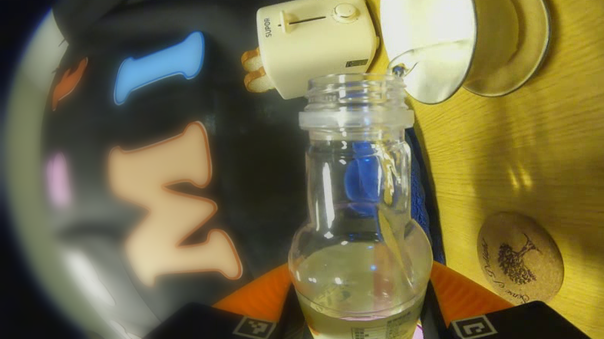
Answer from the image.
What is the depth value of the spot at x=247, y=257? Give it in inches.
18.6 inches.
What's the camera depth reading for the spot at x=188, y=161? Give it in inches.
18.3 inches.
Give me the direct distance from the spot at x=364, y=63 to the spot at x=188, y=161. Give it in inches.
15.1 inches.
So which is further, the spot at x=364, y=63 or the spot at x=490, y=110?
The spot at x=364, y=63.
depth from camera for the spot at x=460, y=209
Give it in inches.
7.7 inches.
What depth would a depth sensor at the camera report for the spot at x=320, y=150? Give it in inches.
3.5 inches.
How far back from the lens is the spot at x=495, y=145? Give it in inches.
5.3 inches.
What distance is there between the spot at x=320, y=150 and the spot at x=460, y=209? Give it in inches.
7.3 inches.
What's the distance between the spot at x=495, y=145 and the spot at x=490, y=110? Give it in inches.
1.2 inches.
